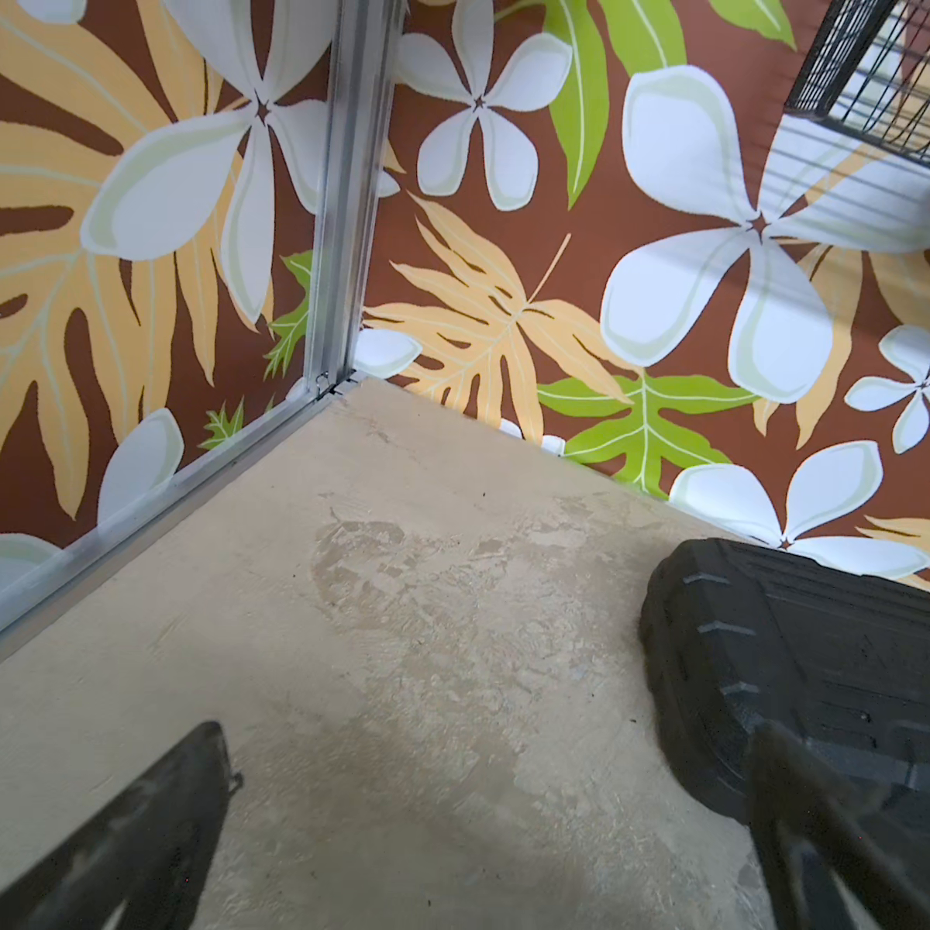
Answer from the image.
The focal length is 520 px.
lateral offset of the black case at (891, 707) from the gripper fingers? Measure in metres. Count right as positive. 0.193
If the gripper moves 0.2 m in the direction it points, is it still short of the black case at (891, 707), or not? Answer yes or no. No
